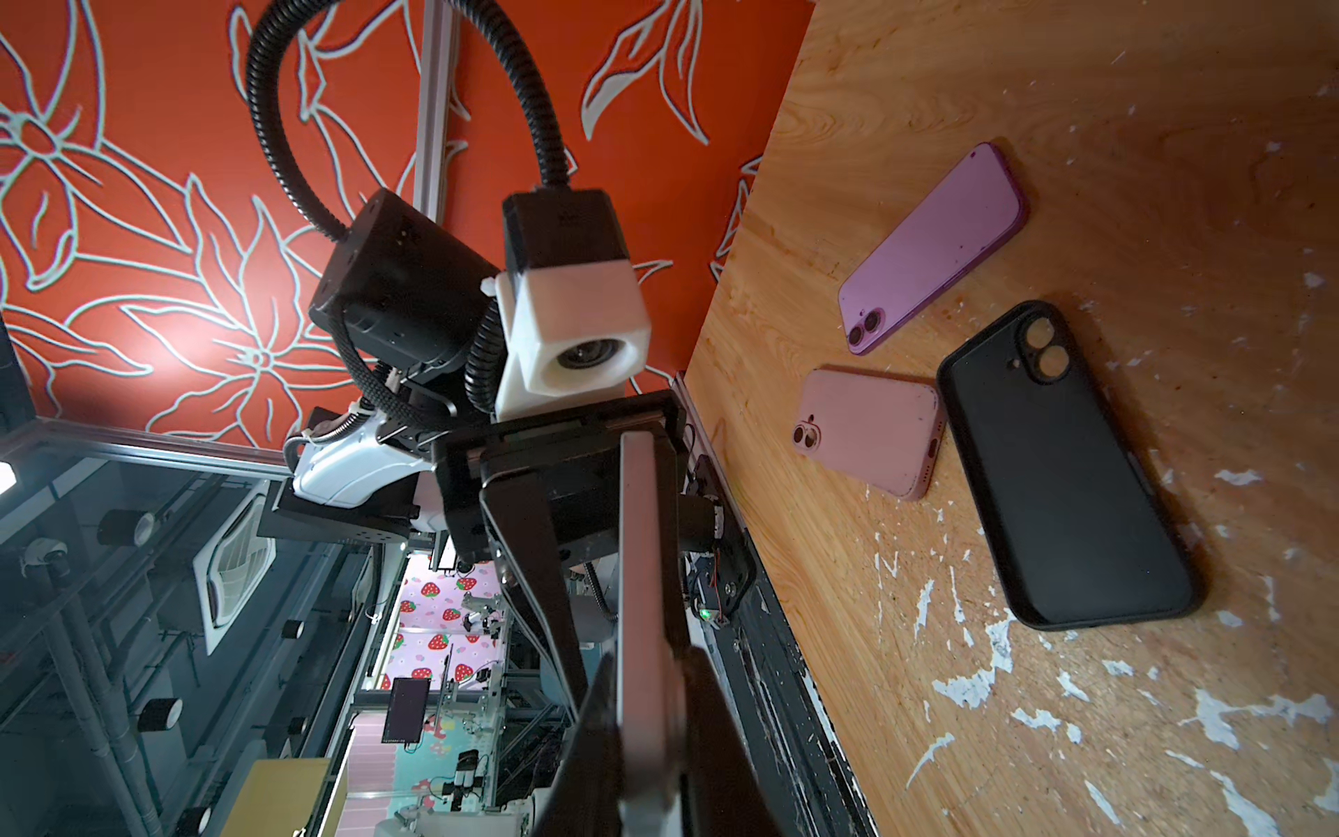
- In standard image coordinates, is the x value of the purple phone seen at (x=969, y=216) less than half the image width?
(a) no
(b) yes
- a
- Suppose you trimmed away the left half of the picture. Would most of the black phone case seen at (x=1085, y=547) remain?
(a) no
(b) yes
- b
